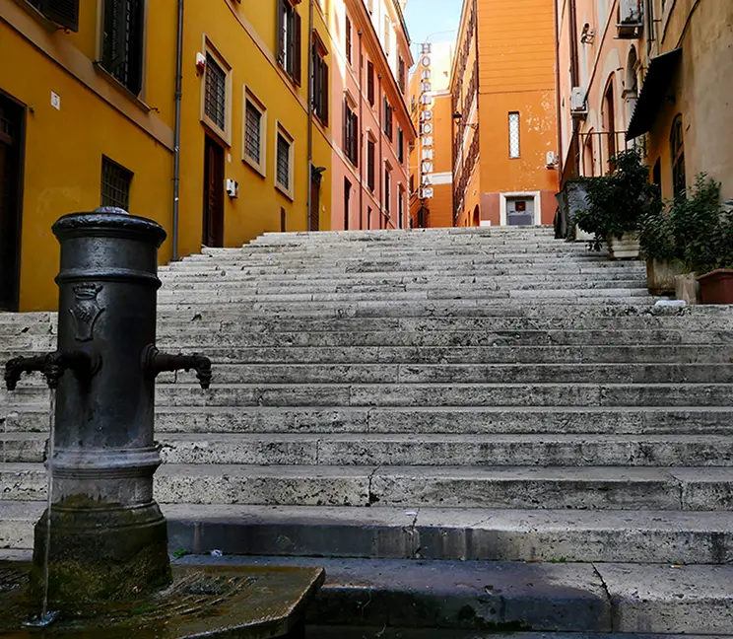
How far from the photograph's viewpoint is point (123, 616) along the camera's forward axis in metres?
2.37

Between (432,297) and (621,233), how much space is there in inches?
117

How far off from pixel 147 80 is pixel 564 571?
390 inches

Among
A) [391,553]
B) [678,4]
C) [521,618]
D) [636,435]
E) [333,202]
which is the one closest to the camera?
[521,618]

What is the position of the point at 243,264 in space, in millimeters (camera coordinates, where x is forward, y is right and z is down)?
(10766, -1708, -761)

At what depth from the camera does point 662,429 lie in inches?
180

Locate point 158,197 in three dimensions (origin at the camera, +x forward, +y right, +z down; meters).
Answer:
(11.51, -3.10, -1.81)

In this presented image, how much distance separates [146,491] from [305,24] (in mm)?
18198

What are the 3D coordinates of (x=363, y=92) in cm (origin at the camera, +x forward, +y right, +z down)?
(2600, -12, -764)

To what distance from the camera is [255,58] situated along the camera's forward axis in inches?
610

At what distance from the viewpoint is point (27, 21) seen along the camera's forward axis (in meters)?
8.12

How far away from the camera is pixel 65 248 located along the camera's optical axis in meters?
2.70

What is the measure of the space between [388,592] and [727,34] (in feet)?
26.0

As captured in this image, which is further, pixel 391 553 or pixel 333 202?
pixel 333 202

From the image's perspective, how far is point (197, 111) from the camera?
42.0 feet

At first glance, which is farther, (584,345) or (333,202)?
(333,202)

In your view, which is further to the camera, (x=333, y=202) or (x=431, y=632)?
(x=333, y=202)

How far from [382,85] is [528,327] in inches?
994

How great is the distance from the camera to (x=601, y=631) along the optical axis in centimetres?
288

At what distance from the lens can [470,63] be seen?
113 feet

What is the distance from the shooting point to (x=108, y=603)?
2.48 m

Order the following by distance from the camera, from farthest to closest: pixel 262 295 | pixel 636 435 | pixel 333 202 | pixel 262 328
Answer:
pixel 333 202 > pixel 262 295 > pixel 262 328 > pixel 636 435

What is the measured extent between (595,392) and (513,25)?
28.3 metres
